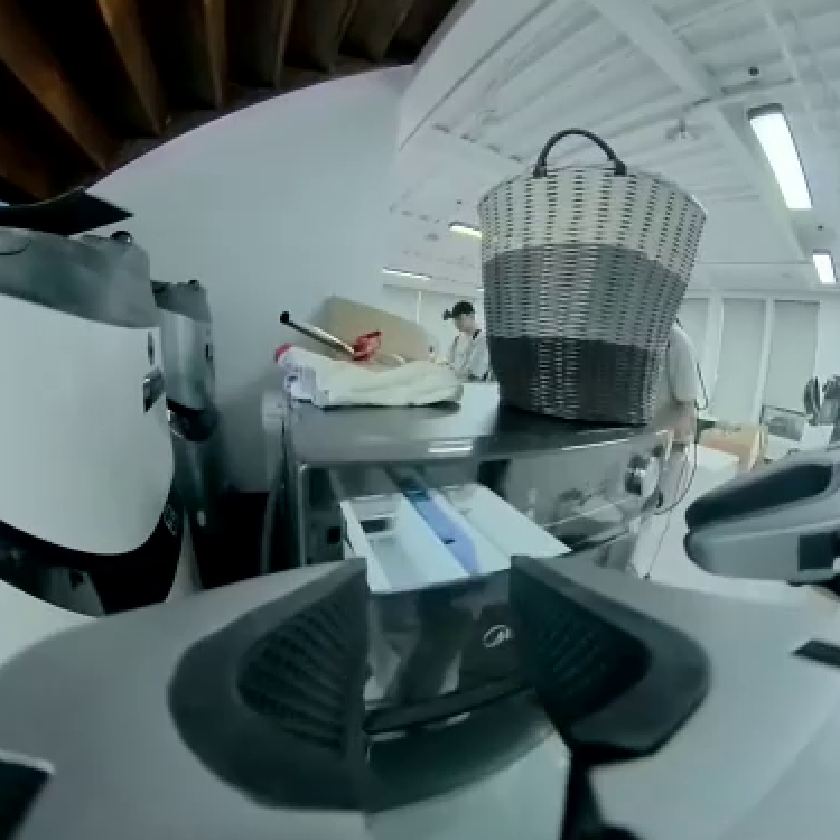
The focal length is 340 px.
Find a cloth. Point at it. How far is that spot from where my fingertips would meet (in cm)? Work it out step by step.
Where the fingertips would meet: pixel (458, 543), depth ≈ 11.0 cm
Cloth: pixel (319, 379), depth ≈ 52.3 cm
Ahead = object depth - fingertip depth = 52.3 - 11.0 = 41.3 cm
Right of the fingertips ≈ -19.5 cm
Down from the fingertips ≈ -6.8 cm
Distance = √(ahead² + right² + down²) = √(41.3² + (-19.5)² + (-6.8)²) = 46.2 cm
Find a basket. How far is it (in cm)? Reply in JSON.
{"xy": [588, 252], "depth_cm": 47.4}
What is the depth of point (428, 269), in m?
4.996
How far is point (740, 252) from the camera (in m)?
3.018
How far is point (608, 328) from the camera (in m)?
0.502
